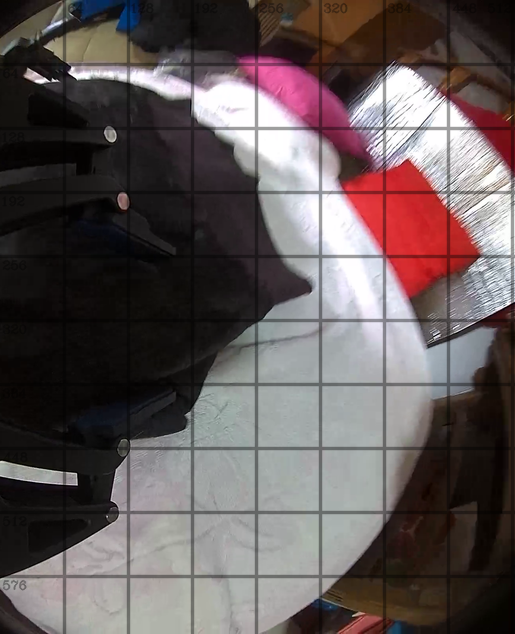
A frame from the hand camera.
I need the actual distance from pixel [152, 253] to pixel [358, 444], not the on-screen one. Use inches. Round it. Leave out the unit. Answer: 11
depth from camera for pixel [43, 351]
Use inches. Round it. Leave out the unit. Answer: 3
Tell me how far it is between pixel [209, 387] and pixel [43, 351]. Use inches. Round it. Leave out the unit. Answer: 5
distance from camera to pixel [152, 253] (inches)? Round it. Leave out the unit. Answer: 4
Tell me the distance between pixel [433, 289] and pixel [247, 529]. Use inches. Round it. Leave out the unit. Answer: 35
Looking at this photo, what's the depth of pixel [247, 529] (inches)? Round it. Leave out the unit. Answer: 6
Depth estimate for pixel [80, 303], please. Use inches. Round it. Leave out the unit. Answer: 4
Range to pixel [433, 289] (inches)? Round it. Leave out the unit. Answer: 26
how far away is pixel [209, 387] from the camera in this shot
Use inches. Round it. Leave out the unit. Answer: 7
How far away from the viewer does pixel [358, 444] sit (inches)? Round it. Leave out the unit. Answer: 9
